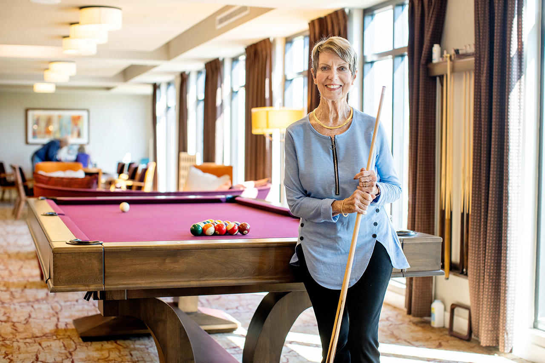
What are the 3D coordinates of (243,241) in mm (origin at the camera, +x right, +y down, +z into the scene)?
(-108, 226, 2066)

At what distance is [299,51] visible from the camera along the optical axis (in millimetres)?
6566

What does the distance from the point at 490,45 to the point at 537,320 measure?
172 cm

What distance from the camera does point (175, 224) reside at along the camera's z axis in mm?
2725

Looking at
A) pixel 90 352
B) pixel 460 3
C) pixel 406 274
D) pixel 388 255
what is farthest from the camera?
pixel 460 3

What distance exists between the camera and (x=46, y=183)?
5738mm

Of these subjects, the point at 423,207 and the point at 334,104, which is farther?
the point at 423,207

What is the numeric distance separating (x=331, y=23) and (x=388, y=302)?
2.63 metres

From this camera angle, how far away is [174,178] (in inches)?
488

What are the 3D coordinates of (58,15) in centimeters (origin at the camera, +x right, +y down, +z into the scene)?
(-263, -203, 672)

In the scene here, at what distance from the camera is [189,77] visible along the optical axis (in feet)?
34.4

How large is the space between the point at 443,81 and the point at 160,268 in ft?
9.24

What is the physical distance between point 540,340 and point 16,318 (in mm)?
3462

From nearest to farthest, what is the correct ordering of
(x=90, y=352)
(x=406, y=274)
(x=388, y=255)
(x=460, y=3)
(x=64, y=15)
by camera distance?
(x=388, y=255) < (x=406, y=274) < (x=90, y=352) < (x=460, y=3) < (x=64, y=15)

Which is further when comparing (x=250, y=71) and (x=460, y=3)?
(x=250, y=71)

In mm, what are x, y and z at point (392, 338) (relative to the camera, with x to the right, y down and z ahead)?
(787, 1031, 3590)

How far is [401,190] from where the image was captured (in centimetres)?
190

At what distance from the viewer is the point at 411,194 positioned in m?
4.18

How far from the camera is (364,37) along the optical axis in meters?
5.11

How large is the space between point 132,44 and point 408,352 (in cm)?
679

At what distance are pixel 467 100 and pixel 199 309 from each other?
2406mm

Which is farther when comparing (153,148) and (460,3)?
(153,148)

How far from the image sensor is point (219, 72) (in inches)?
336
